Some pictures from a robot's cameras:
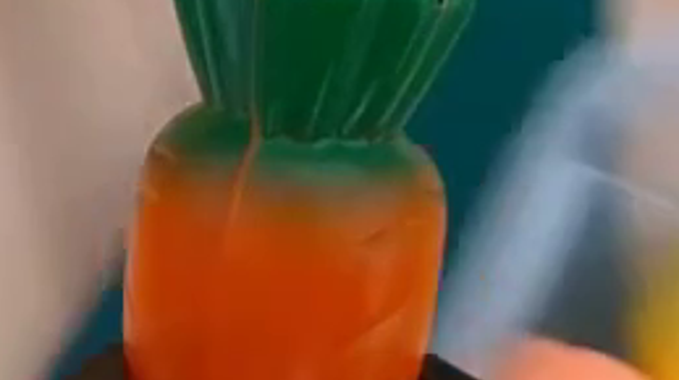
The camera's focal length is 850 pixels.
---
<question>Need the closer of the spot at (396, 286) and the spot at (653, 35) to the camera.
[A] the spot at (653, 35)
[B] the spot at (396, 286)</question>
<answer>B</answer>
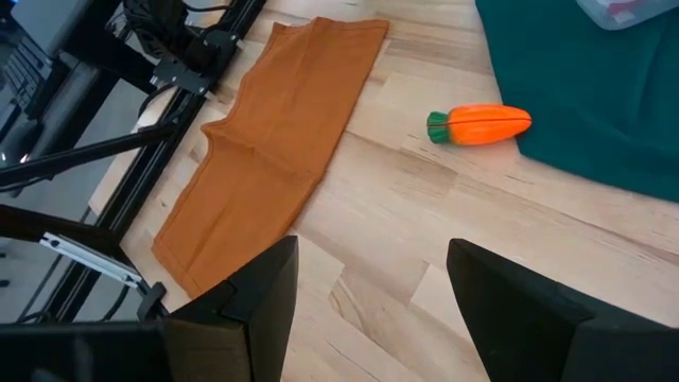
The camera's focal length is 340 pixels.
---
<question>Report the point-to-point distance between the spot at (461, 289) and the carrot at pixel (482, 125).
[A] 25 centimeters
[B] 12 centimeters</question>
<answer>A</answer>
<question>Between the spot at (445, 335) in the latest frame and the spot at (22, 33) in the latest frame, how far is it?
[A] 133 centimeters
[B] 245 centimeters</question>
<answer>A</answer>
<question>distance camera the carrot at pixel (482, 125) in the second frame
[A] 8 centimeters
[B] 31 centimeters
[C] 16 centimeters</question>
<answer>B</answer>
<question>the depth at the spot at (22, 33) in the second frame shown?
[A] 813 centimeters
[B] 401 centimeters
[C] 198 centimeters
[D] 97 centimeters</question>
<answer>D</answer>
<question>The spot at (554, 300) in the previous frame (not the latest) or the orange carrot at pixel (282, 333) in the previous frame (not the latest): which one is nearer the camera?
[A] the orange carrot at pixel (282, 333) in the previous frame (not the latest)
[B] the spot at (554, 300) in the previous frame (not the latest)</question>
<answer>A</answer>
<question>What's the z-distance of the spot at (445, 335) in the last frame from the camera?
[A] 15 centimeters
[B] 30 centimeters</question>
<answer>B</answer>
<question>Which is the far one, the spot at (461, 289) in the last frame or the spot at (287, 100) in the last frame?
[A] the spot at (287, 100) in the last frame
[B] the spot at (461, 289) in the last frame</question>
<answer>A</answer>
